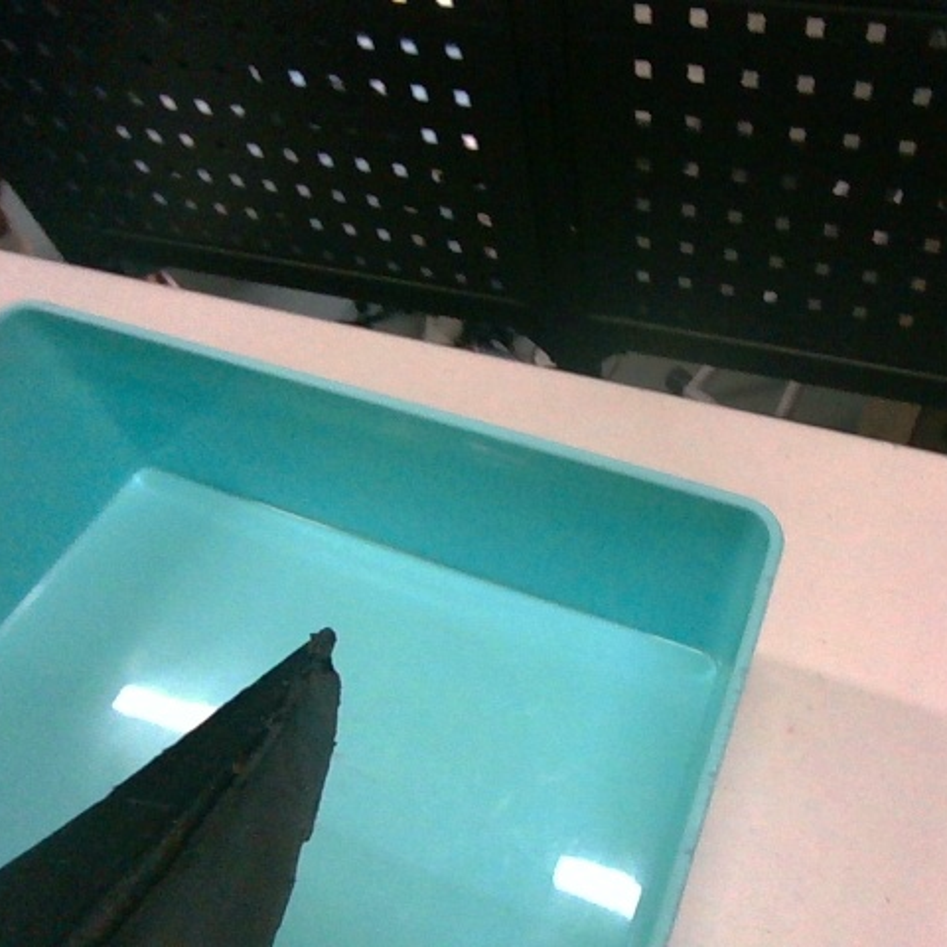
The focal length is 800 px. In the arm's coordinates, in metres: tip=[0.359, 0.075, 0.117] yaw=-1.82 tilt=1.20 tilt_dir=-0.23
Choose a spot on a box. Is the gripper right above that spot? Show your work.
Box: pixel (342, 594)
Where the gripper would land: (655, 874)
Error right in the picture ≈ -0.132 m
Error up in the picture ≈ 0.135 m
Picture right, in the arm's axes = (cos(yaw), sin(yaw)) = (cos(-1.82), sin(-1.82)) = (-0.247, -0.969)
Picture up, in the arm's axes = (-sin(yaw), cos(yaw)) = (0.969, -0.247)
Move = error right × picture right + error up × picture up = -0.132 × (-0.247, -0.969) + 0.135 × (0.969, -0.247) = (0.163, 0.095) m
New position = tip + move = (0.359, 0.075) + (0.163, 0.095) = (0.522, 0.170) m
Length of the move = √(0.163² + 0.095²) = 0.189 m
Lined up (within 0.02 m)? 0.189 ≥ 0.02, so no
